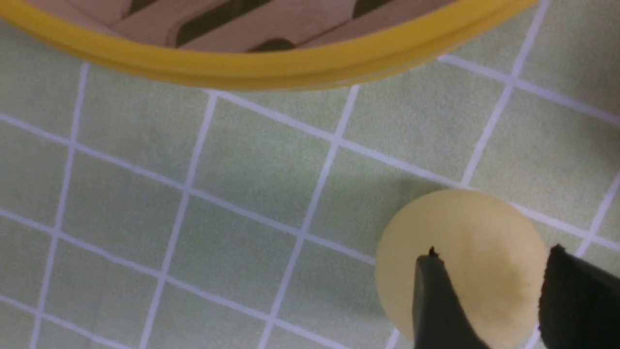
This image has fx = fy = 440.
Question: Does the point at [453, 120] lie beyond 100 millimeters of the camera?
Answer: Yes

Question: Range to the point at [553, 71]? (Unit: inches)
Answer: Along the camera's viewing axis, the point at [553, 71] is 5.7 inches out.

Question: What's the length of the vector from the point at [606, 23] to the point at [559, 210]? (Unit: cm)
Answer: As the crow flies, the point at [606, 23] to the point at [559, 210] is 6.2 centimeters.

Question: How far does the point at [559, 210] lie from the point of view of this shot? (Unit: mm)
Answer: The distance from the camera to the point at [559, 210] is 153 millimeters.

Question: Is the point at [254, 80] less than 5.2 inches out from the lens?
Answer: Yes

